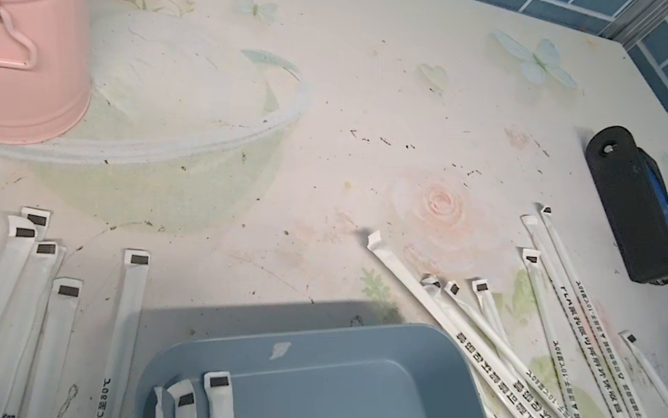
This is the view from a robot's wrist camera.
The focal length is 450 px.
(1) Figure out whether the surface at (252,406) or the surface at (348,175) is nearer the camera.
A: the surface at (252,406)
B: the surface at (348,175)
Solution: A
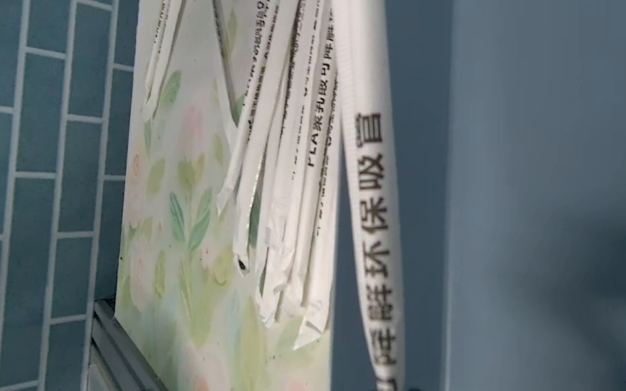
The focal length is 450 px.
(2) Figure out whether the surface at (28,62) or the surface at (447,115) is nearer the camera.
A: the surface at (447,115)
B: the surface at (28,62)
Solution: A
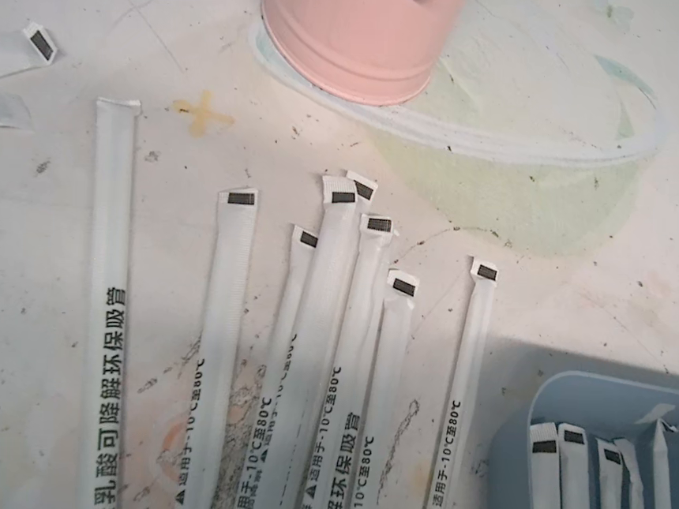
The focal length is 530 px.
(3) Figure out whether the surface at (388,133) or the surface at (429,496) is nearer the camera.
A: the surface at (429,496)
B: the surface at (388,133)
Solution: A
